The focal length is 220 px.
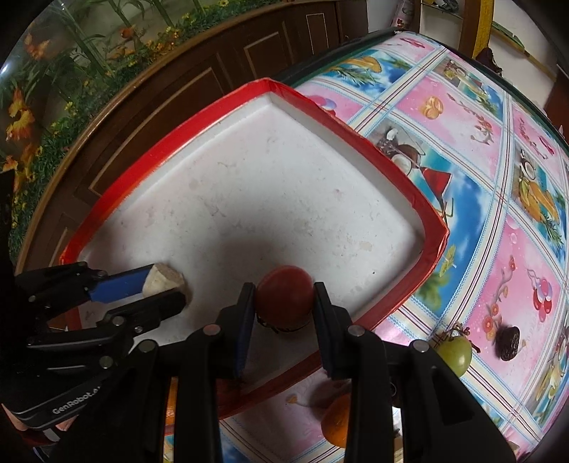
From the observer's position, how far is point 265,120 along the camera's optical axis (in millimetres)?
181

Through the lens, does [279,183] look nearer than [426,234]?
No

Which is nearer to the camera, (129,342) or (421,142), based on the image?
(129,342)

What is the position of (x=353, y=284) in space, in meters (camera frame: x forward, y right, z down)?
(0.126, 0.043, 0.030)

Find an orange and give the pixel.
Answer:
[335,422]

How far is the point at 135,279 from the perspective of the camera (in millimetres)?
123

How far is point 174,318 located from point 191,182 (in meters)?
0.110

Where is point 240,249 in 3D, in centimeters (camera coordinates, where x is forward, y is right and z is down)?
(14.4, -2.8, 1.0)

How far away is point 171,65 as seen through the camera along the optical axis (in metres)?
0.531

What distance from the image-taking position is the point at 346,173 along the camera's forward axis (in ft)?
0.495

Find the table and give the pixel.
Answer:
(479, 213)

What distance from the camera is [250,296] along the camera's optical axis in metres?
0.106

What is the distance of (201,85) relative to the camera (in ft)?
2.254

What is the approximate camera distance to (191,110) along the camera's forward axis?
2.414 feet

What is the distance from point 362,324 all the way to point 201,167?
17.1cm

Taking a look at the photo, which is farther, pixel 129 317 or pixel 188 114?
pixel 188 114

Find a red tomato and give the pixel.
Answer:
[285,296]

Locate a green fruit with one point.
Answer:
(455,350)

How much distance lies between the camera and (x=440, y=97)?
16.9 centimetres

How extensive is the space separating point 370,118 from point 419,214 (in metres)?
0.108

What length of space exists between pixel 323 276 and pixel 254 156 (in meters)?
0.108
